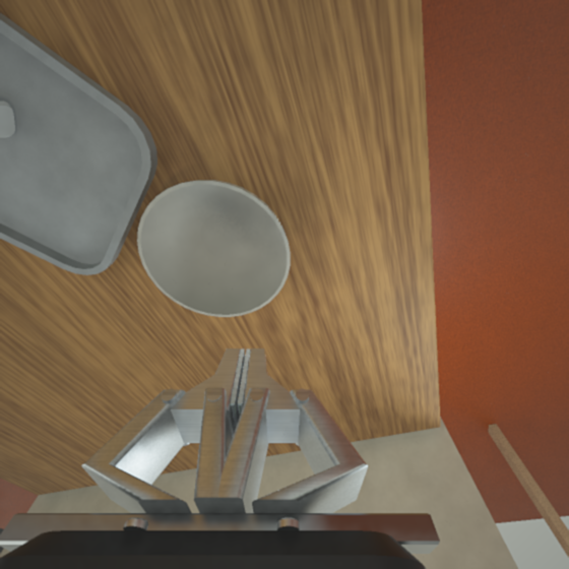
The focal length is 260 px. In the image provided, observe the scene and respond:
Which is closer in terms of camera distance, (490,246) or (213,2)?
(213,2)

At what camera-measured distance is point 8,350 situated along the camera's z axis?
1.308ft

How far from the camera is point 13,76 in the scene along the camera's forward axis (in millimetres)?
218

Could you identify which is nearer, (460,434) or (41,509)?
(41,509)

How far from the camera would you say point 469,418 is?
186.5 centimetres

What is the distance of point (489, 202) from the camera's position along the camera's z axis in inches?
40.88

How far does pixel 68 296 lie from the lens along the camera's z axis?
1.128 feet

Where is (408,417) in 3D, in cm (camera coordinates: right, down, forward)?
(23.5, 25.1, 49.6)

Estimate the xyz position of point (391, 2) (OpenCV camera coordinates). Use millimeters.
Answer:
(80, -211, 196)

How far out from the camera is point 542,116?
0.88 metres

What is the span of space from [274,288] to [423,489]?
47.0 cm

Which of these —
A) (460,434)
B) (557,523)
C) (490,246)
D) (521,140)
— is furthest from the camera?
(460,434)

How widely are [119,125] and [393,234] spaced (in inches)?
11.50

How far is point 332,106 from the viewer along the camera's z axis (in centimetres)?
23.1

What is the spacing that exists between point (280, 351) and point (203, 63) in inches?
13.50

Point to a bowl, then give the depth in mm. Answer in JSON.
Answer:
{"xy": [213, 248], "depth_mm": 302}

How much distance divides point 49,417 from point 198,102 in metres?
0.61

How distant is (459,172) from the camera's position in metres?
0.98
